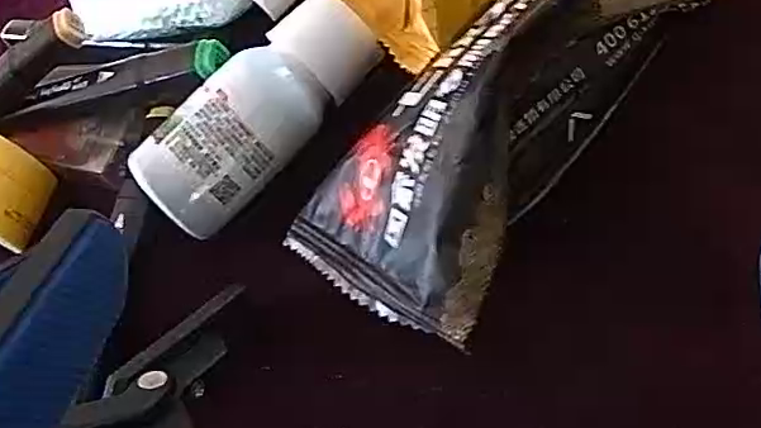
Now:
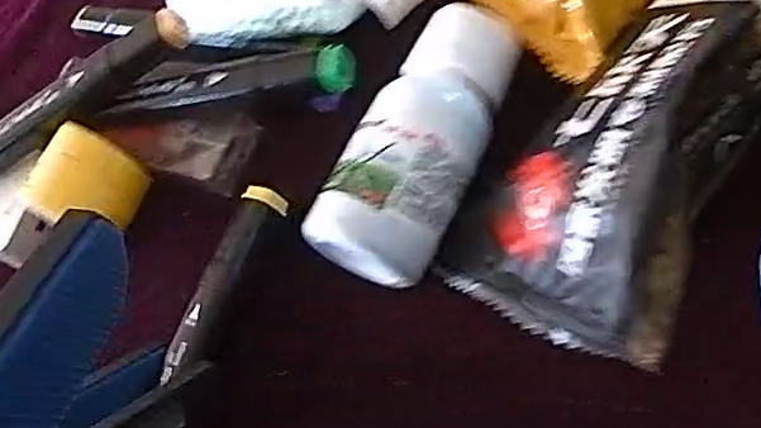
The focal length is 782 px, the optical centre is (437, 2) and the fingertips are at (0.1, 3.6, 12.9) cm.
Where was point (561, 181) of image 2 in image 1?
[389, 151]
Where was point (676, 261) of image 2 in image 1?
[491, 236]
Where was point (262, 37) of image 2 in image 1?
[155, 35]
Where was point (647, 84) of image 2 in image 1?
[470, 56]
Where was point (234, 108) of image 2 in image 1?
[126, 104]
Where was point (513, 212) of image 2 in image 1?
[353, 182]
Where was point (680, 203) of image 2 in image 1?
[498, 176]
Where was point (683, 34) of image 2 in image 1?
[514, 8]
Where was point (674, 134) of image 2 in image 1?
[489, 107]
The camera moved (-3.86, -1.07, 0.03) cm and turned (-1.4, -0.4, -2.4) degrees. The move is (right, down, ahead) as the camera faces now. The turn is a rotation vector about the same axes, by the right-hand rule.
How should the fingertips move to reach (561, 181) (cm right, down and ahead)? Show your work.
Match in image 1: (389, 151)
Lens distortion: small
Corrected for the turn = (389, 151) rotated by (1.4, 0.4, 2.4) degrees = (389, 129)
Disparity in x = 389 - 561 = -172 px
Pixels from centre = 389 - 437 = -48 px
Depth = (focal length * move right - pixels from centre * move ahead) / disparity = (782 * (-3.86) - (-48) * 0.03) / (-172) = (-3018.52 - (-1.44)) / (-172) = -3017.08 / (-172) = 17.5 cm
Right of the camera: about 2.9 cm
Down from the camera: about 4.2 cm
Offset = (right, down, depth) - fingertips = (2.9, 4.2, 17.5) - (0.1, 3.6, 12.9) = (2.8, 0.6, 4.6) cm
If I closed now, would that point be between the fingertips? no
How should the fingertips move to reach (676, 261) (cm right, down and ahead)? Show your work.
Match in image 1: (491, 236)
Lens distortion: too large to triangulate
Depth by eye: about 14.9 cm
Right of the camera: about 4.9 cm
Down from the camera: about 5.3 cm
Offset = (right, down, depth) - fingertips = (4.9, 5.3, 14.9) - (0.1, 3.6, 12.9) = (4.8, 1.7, 2.0) cm
If I closed now, would that point be between the fingertips? no
